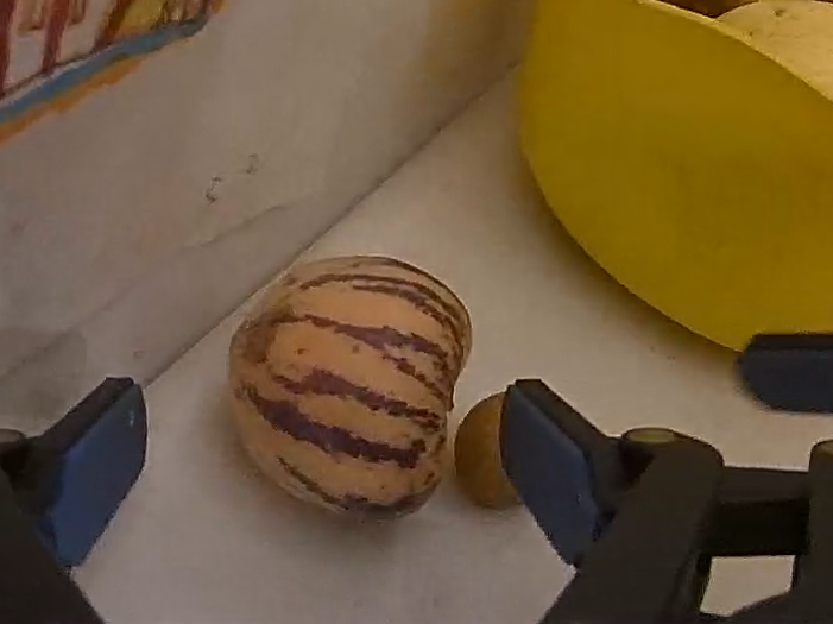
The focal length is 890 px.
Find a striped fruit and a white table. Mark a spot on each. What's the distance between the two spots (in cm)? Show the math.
Striped fruit: at (349, 379), depth ≈ 15.1 cm
White table: at (613, 309), depth ≈ 24.9 cm
Gap in the image plane ≈ 8.1 cm
Depth gap = 24.9 − 15.1 = 9.8 cm
Distance = √(gap in the image plane² + depth gap²) = √(8.1² + 9.8²) = 12.7 cm
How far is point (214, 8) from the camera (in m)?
0.141
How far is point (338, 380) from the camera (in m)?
0.151
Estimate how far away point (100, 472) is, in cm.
11.6
